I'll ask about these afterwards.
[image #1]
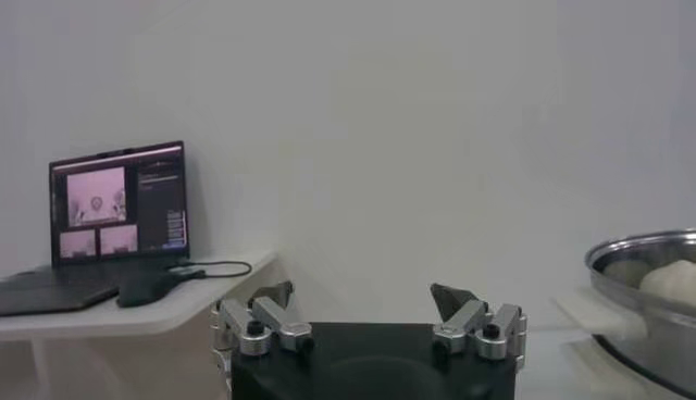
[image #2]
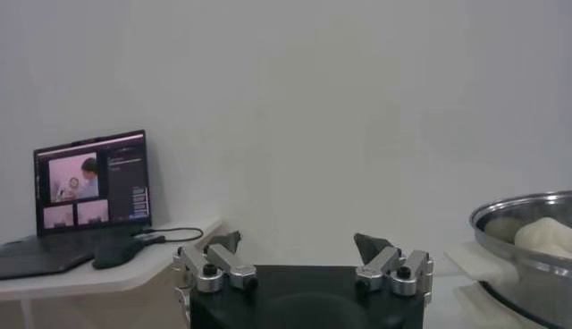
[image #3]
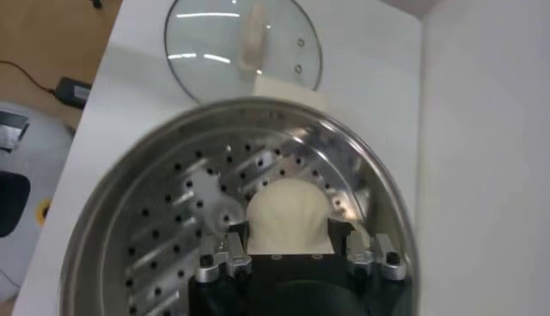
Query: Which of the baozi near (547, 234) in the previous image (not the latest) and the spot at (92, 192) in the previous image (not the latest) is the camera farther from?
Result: The spot at (92, 192) in the previous image (not the latest)
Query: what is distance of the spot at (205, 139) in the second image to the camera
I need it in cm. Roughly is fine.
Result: Roughly 77cm
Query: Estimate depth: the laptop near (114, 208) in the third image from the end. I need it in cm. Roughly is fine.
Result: Roughly 78cm
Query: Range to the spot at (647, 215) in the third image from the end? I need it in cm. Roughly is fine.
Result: Roughly 63cm
